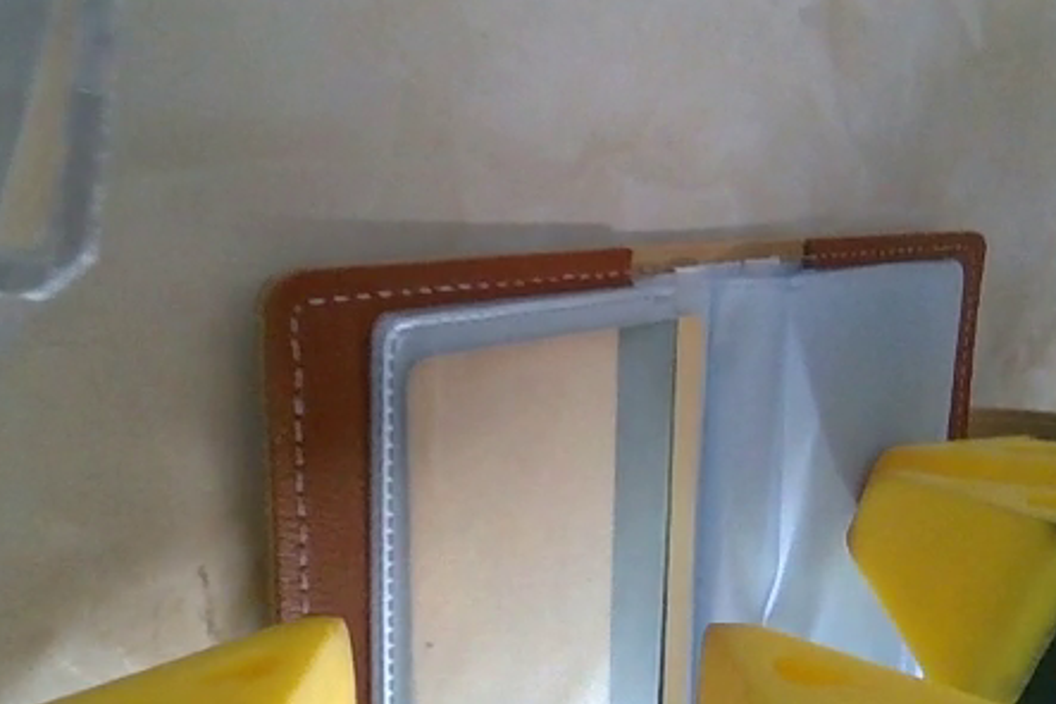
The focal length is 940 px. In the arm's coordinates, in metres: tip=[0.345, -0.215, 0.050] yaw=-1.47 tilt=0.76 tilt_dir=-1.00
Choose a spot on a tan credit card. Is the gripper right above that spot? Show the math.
Tan credit card: at (511, 535)
Spot straight below the gripper: (389, 587)
Error right in the image ≈ 0.018 m
Error up in the image ≈ 0.002 m
Image right, in the arm's axes = (cos(yaw), sin(yaw)) = (cos(-1.47), sin(-1.47)) = (0.101, -0.995)
Image up, in the arm's axes = (-sin(yaw), cos(yaw)) = (0.995, 0.101)
Move = error right * image right + error up * image up = 0.018 * (0.101, -0.995) + 0.002 * (0.995, 0.101) = (0.004, -0.018) m
New position = tip + move = (0.345, -0.215) + (0.004, -0.018) = (0.349, -0.233) m
Length of the move = sqrt(0.004^2 + (-0.018)^2) = 0.018 m
Lined up (within 0.02 m)? 0.018 < 0.02, so yes
